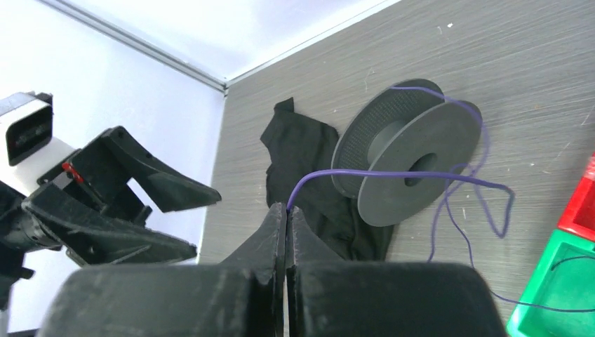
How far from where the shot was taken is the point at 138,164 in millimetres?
290

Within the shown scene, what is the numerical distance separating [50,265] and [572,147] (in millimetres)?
1031

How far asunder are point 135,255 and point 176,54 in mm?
866

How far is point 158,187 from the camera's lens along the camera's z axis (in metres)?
0.305

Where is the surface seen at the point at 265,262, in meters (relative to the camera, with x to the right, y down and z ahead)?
(-0.007, 0.023, 0.077)

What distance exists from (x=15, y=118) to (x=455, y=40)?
0.588 m

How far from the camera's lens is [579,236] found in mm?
291

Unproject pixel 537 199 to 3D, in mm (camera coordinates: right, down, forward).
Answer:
(312, 34, 384)

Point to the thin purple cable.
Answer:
(365, 172)

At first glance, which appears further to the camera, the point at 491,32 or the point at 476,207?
the point at 491,32

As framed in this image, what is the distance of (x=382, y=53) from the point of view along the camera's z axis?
0.612m

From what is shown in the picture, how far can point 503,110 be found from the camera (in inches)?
17.10

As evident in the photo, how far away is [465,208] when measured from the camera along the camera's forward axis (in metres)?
0.439

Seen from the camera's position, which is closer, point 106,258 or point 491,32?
point 106,258

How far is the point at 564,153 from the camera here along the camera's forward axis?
0.376m

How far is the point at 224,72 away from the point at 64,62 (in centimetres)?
44.3

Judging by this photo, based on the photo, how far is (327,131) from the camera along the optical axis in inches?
25.54

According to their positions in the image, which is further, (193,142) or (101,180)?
(193,142)
